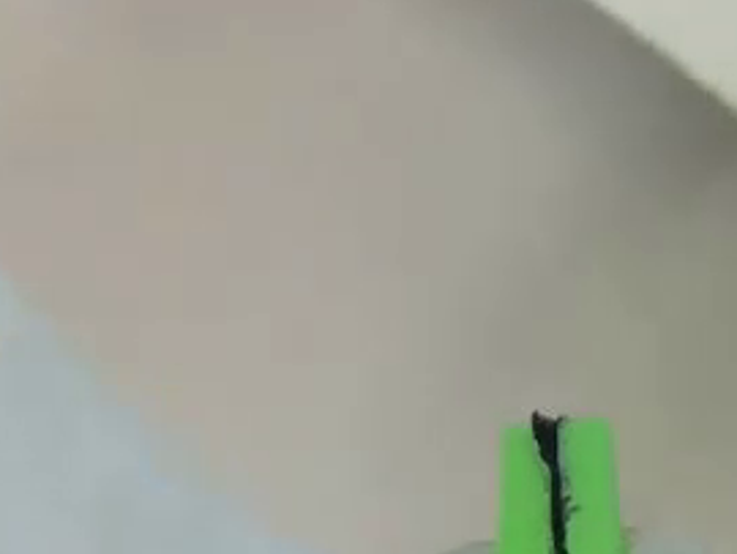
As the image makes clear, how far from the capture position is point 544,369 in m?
0.458

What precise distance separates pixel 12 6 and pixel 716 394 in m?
0.414

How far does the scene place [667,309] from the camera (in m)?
0.427

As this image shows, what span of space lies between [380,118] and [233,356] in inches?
6.15

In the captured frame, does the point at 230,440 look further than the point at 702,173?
Yes

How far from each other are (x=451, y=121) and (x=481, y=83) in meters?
0.023

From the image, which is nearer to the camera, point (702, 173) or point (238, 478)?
point (702, 173)

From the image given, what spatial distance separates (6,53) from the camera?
0.515 meters

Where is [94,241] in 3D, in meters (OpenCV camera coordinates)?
(-0.152, -0.018, 0.532)

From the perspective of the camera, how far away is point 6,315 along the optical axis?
1.740 meters

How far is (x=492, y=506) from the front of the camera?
1.665ft

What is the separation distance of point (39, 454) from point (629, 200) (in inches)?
64.18

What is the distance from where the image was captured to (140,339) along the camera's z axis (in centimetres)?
54.2

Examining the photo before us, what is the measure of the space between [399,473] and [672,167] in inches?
8.39

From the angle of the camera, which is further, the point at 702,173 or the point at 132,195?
the point at 132,195

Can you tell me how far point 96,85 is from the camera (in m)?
0.499

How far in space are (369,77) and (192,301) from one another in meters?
0.160

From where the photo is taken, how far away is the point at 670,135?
401 millimetres

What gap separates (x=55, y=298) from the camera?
21.90 inches

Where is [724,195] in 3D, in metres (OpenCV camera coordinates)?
(0.151, -0.034, 0.401)

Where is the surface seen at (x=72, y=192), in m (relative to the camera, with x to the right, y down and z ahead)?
(-0.164, -0.044, 0.527)
